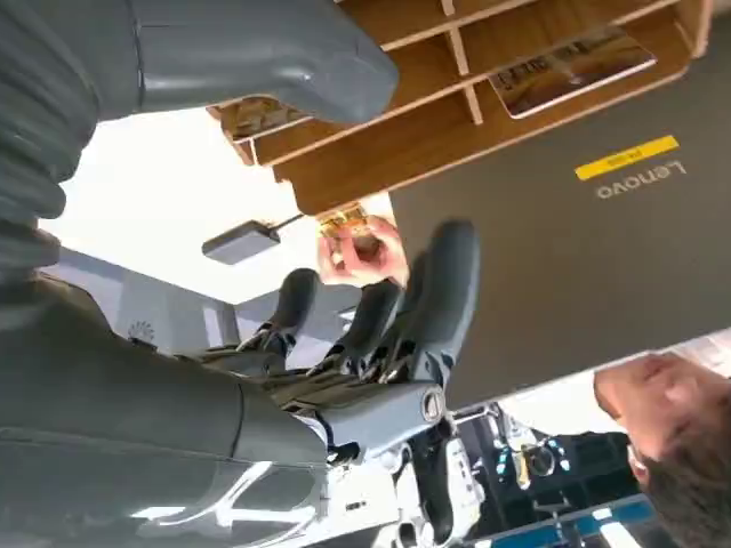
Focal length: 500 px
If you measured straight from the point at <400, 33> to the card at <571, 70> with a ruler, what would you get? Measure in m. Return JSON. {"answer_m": 0.068}
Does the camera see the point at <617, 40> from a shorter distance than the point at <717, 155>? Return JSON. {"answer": true}
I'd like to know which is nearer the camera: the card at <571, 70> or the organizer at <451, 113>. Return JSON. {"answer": "card"}
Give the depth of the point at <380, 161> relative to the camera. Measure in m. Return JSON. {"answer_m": 0.237}
